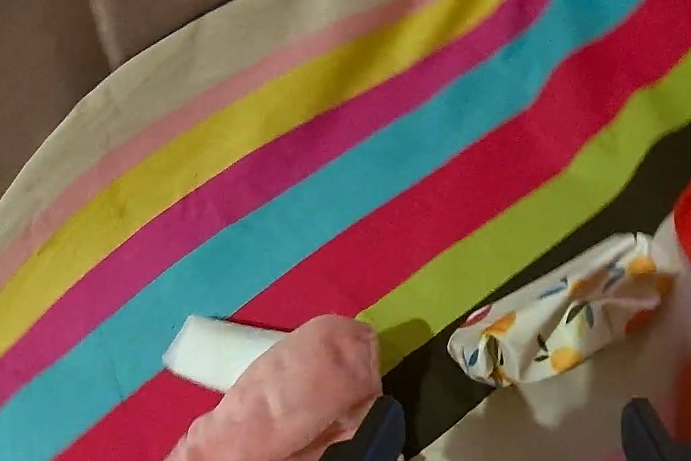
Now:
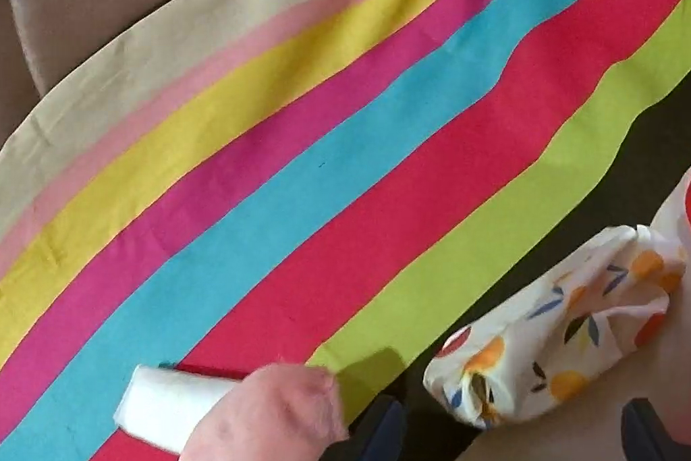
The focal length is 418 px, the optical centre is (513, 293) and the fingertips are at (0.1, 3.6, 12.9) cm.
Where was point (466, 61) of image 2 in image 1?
[508, 77]
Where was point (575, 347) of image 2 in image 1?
[574, 328]
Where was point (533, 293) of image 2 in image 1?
[544, 282]
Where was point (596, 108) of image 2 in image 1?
[618, 129]
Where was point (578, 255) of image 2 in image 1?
[586, 255]
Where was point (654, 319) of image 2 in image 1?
[644, 312]
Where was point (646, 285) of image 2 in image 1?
[641, 285]
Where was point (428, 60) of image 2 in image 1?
[473, 73]
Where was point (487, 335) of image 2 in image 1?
[502, 311]
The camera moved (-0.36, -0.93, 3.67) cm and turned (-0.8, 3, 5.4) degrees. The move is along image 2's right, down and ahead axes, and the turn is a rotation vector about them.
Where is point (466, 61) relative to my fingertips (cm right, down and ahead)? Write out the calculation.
Match in image 1: (508, 77)
Lens distortion: too large to triangulate
Depth by eye: about 27.4 cm
Right of the camera: about -3.5 cm
Down from the camera: about -17.1 cm
Offset = (right, down, depth) - fingertips = (-3.5, -17.1, 27.4) - (0.1, 3.6, 12.9) = (-3.6, -20.7, 14.5) cm
Between the fingers? no
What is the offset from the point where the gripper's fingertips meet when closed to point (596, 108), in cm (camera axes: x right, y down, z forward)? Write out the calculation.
Match in image 1: (618, 129)
Lens distortion: large, but it mostly cancels out here
Without the rotation = (618, 129) rotated by (0.8, -3, -5.4) degrees = (580, 116)
Shift in x = 580 - 596 = -16 px
Pixels from centre = 580 - 513 = 67 px
Depth = (focal length * move right - pixels from centre * move ahead) / shift = (418 * (-0.36) - 67 * 3.67) / (-16) = (-150.48 - 245.89) / (-16) = -396.37 / (-16) = 24.8 cm
Right of the camera: about 5.4 cm
Down from the camera: about -12.0 cm
Offset = (right, down, depth) - fingertips = (5.4, -12.0, 24.8) - (0.1, 3.6, 12.9) = (5.3, -15.6, 11.9) cm
Between the fingers? no
